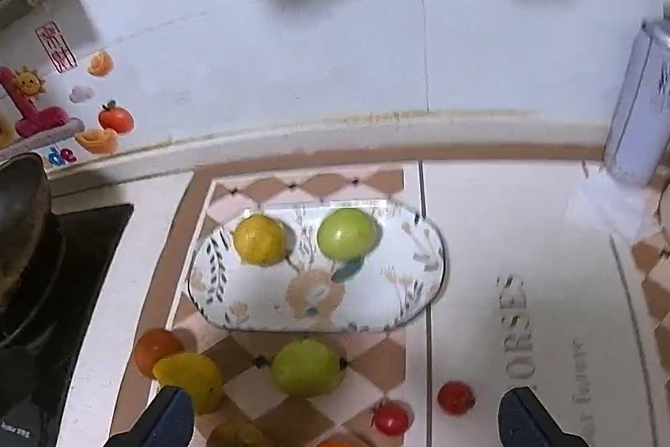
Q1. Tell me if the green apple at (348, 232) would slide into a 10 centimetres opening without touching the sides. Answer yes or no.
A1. Yes.

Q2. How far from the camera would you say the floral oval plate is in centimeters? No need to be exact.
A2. 44 centimetres.

